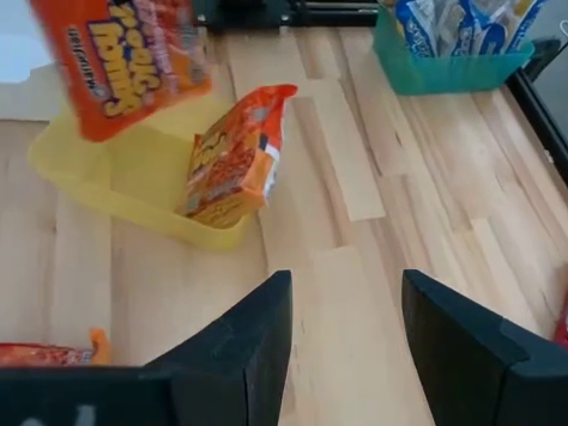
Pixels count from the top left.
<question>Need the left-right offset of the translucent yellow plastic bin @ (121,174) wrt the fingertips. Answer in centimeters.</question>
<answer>left by 20.5</answer>
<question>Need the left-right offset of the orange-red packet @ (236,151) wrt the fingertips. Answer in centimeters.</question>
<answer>left by 7.4</answer>
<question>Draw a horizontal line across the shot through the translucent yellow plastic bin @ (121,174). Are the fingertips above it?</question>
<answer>no</answer>
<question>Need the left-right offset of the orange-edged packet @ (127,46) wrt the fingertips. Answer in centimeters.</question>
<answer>left by 13.6</answer>
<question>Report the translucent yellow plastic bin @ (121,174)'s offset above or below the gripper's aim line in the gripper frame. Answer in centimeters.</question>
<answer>down by 4.0</answer>
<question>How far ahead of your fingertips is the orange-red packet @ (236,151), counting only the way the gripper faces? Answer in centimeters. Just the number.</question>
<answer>21.5</answer>
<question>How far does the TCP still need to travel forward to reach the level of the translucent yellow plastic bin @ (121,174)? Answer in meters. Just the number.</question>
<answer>0.283</answer>
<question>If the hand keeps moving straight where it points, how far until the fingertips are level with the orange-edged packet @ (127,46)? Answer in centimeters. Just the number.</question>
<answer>18.4</answer>
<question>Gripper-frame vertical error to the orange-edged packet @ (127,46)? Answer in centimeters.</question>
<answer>up by 7.2</answer>
